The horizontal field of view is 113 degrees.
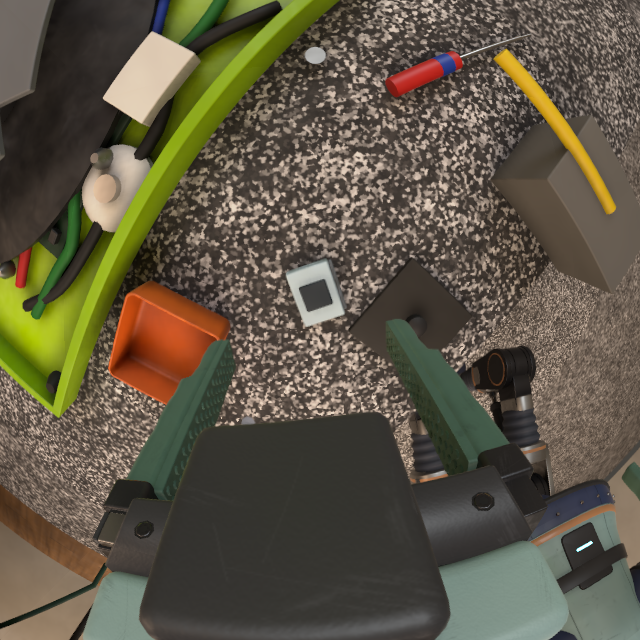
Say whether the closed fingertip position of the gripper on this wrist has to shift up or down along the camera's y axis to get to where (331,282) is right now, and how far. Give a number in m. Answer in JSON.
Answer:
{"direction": "up", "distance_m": 0.050}

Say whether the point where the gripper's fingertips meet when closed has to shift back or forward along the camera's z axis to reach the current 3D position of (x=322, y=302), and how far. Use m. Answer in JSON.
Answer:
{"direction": "forward", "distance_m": 0.158}

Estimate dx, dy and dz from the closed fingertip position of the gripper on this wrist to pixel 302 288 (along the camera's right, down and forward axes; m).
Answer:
(-0.011, -0.044, 0.152)

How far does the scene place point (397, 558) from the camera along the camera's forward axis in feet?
0.084

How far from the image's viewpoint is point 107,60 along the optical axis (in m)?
0.199

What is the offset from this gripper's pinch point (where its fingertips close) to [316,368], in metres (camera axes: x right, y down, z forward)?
(0.002, 0.043, 0.206)

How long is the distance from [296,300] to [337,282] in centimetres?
4.6

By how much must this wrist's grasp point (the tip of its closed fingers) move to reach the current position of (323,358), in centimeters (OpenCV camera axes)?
(1.0, 3.1, 20.1)

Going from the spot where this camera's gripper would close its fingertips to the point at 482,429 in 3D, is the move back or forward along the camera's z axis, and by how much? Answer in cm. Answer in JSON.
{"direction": "back", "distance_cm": 8.7}

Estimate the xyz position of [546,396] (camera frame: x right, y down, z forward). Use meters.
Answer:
(1.138, 0.384, 1.331)

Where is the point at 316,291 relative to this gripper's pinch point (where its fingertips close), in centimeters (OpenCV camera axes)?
(0.2, -4.1, 15.4)

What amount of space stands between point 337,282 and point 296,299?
46 millimetres

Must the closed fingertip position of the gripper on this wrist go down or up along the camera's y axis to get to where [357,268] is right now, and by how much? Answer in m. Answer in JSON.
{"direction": "up", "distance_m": 0.066}

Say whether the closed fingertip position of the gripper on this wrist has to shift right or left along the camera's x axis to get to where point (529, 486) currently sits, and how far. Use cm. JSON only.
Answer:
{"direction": "right", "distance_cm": 5.6}

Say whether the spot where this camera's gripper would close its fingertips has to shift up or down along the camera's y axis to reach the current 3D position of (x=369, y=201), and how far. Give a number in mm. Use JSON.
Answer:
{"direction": "up", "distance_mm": 131}

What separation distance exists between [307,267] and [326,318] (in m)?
0.057

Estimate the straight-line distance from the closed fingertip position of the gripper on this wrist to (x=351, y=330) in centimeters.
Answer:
18.6

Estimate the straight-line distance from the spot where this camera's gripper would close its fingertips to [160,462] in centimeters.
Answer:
10.0

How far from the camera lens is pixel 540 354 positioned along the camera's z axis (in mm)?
1235

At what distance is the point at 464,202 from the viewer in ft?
1.018
